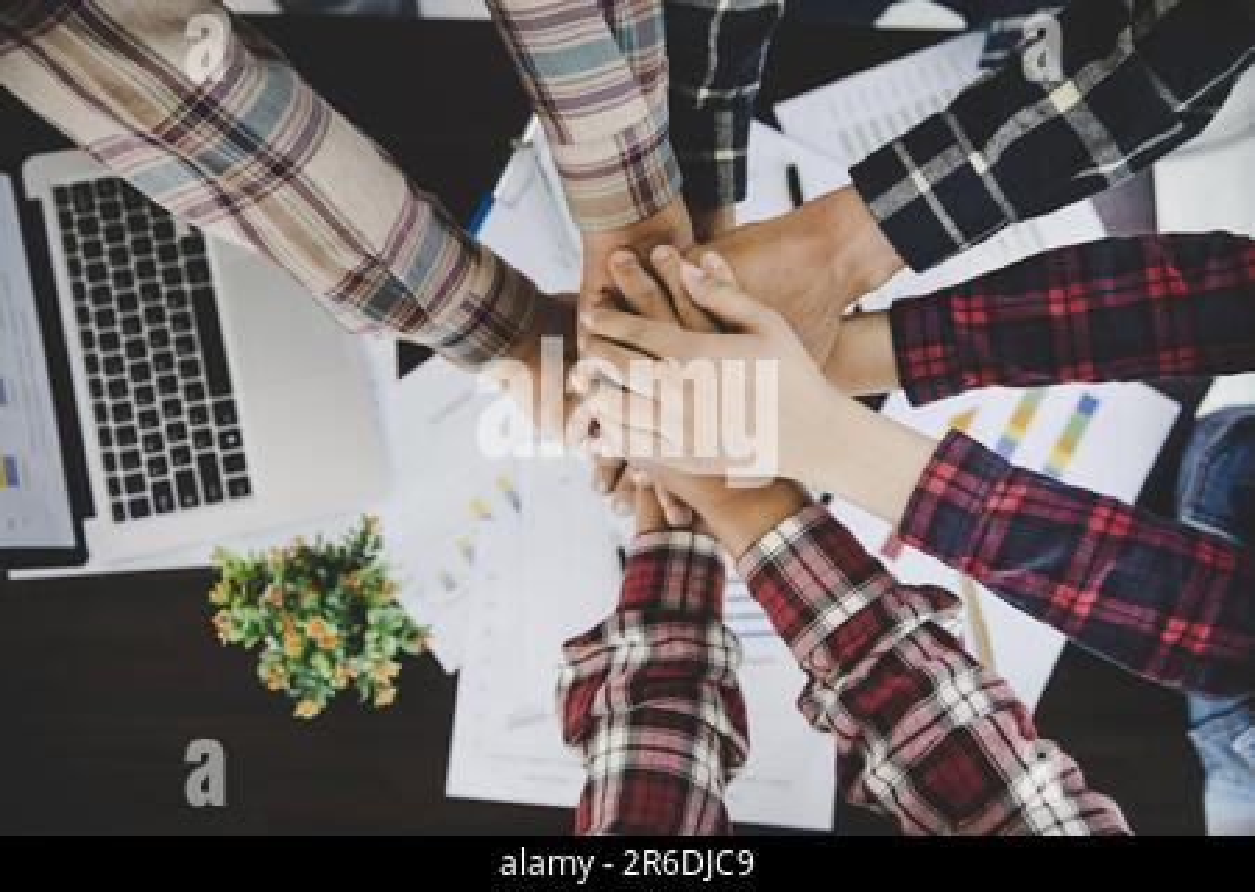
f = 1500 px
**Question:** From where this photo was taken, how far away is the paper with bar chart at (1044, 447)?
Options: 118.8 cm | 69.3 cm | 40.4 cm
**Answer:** 118.8 cm

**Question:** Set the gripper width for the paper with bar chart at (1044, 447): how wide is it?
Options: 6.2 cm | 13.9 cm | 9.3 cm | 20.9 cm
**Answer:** 20.9 cm

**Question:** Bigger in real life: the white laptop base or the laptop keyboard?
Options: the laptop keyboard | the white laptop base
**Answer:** the white laptop base

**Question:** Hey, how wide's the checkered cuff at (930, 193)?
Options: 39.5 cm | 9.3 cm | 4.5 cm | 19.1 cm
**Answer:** 9.3 cm

